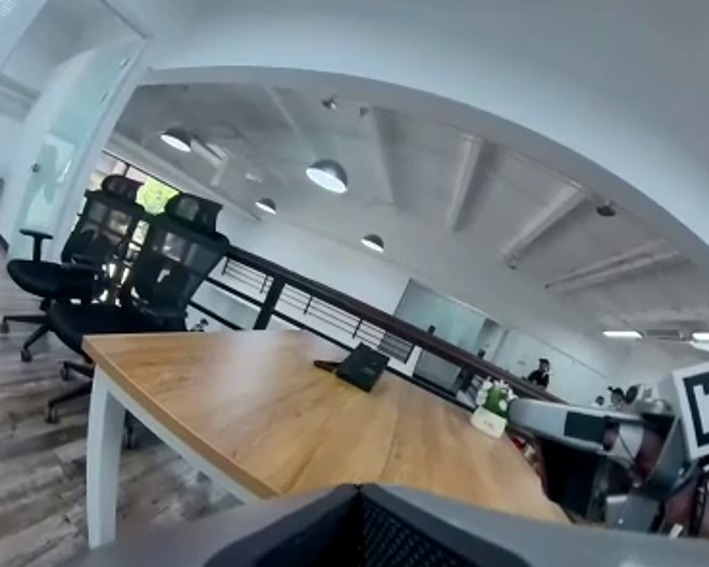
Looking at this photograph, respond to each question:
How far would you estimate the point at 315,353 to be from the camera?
3.300 ft

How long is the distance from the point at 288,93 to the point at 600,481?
520.1cm

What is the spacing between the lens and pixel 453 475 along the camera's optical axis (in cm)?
50.9

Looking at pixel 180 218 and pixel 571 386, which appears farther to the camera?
pixel 571 386

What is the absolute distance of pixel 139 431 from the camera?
1101 millimetres

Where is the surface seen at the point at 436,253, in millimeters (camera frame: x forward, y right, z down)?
(6655, 1879, -714)

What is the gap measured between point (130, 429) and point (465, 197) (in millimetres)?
5860

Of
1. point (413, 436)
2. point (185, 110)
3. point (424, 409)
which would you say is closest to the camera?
point (413, 436)

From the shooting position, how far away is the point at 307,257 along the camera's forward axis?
7335 millimetres

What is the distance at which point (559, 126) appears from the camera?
4.300 feet

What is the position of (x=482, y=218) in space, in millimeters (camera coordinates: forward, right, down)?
(5756, 2600, -1373)

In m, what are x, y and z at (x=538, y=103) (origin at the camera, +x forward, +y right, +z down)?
(1.357, 0.981, -1.011)

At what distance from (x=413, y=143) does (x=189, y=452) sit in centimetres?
495.7

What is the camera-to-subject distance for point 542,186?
12.802 feet

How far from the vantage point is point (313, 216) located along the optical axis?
7328mm

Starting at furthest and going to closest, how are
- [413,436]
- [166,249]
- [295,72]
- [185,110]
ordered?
[185,110] → [295,72] → [166,249] → [413,436]

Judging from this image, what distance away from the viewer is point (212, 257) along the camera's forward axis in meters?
1.41

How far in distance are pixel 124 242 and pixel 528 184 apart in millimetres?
4913

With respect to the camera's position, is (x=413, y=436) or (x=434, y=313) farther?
(x=434, y=313)

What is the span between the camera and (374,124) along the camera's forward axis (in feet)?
13.66

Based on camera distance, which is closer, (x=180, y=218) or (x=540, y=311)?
(x=180, y=218)

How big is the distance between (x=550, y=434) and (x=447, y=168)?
5.16m

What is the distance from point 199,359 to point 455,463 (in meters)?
0.62
